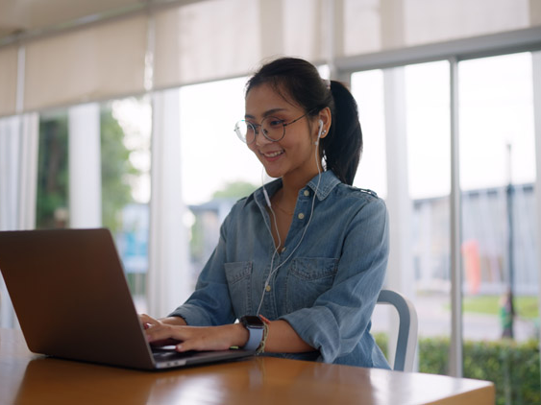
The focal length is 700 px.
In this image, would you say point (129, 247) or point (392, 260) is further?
point (129, 247)

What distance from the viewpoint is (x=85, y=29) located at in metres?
5.25

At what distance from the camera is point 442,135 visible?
12.8 ft

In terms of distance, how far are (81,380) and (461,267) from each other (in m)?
2.94

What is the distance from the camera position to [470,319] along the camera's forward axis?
392cm

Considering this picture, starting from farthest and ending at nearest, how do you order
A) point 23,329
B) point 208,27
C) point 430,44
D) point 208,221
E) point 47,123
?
point 47,123, point 208,221, point 208,27, point 430,44, point 23,329

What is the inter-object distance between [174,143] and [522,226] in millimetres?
2301

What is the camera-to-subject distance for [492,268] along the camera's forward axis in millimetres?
4124

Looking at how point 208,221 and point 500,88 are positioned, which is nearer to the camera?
point 500,88

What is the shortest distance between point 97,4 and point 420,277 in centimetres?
297

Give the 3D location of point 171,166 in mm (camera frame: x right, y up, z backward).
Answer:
(-676, 246, -4781)

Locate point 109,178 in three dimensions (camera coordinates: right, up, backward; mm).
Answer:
(-3691, 560, -15948)

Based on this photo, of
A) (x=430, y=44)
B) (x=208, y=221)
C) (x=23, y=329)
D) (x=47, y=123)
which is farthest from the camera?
(x=47, y=123)

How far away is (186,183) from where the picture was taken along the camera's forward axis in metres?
4.97

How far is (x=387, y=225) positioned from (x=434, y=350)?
2.81 meters

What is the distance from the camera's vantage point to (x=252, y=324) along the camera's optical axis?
1.27 m

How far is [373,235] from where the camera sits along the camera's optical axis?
1.50m

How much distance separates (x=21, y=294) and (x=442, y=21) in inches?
114

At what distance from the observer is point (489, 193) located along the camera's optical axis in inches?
152

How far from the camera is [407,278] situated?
4001mm

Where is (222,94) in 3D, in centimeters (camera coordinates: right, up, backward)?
(-41, 93, -603)

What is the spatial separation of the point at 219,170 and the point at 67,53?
5.73ft

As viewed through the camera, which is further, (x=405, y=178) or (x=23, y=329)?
(x=405, y=178)
